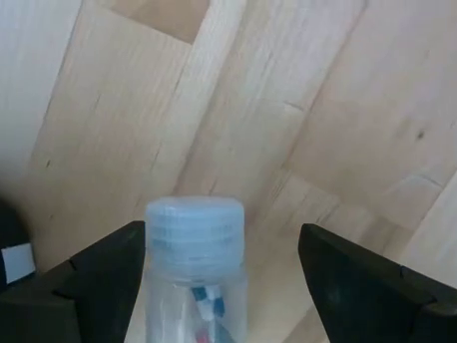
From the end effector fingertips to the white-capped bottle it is eleven millimetres.
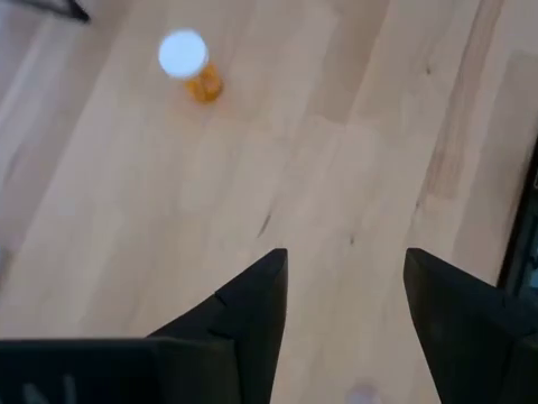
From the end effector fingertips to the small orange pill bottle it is two hundred ninety-eight millimetres.
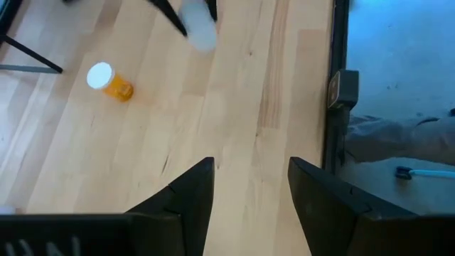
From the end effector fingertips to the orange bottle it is three hundred forty-two millimetres.
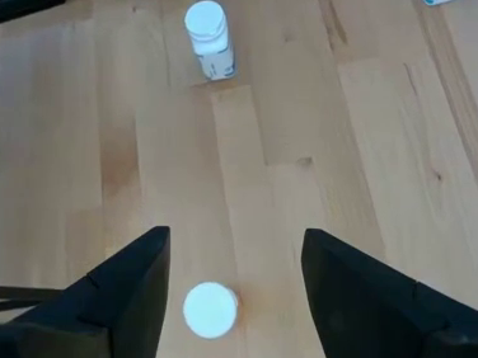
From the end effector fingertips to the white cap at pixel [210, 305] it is two hundred fifty-one millimetres.
